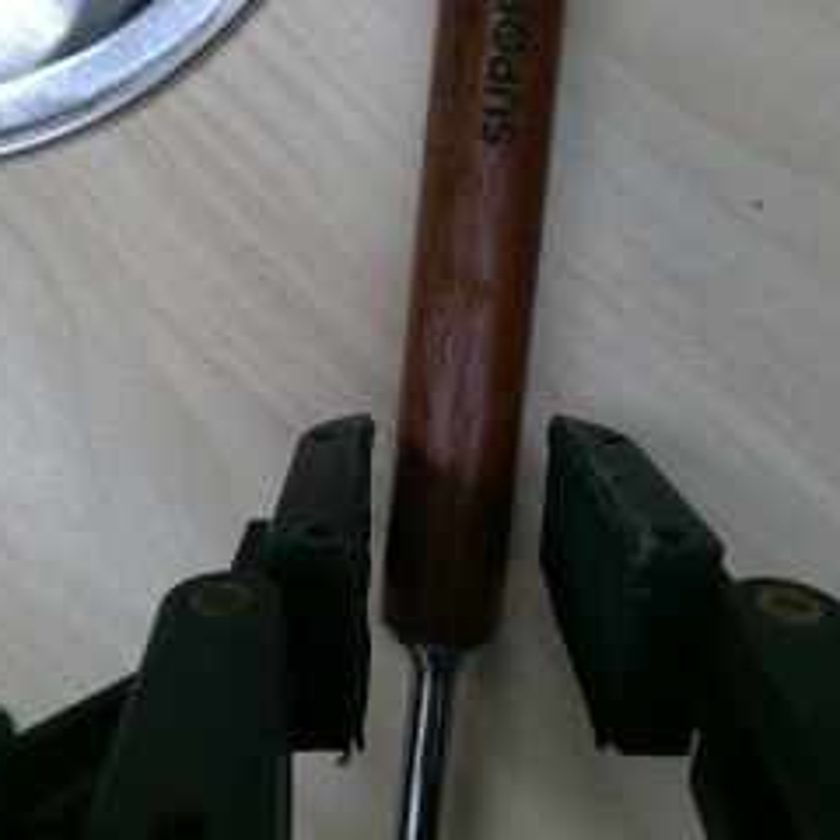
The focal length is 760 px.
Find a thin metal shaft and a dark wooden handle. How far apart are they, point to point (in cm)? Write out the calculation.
Thin metal shaft: at (425, 736), depth: about 9.2 cm
Dark wooden handle: at (484, 264), depth: about 9.0 cm
Offset across the image: about 5.7 cm
Depth offset = 9.2 - 9.0 = 0.2 cm
Total distance = sqrt(offset across the image^2 + depth offset^2) = sqrt(5.7^2 + 0.2^2) = 5.7 cm
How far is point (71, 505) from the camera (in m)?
0.122
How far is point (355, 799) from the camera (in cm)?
12.2
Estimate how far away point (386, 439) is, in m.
0.121
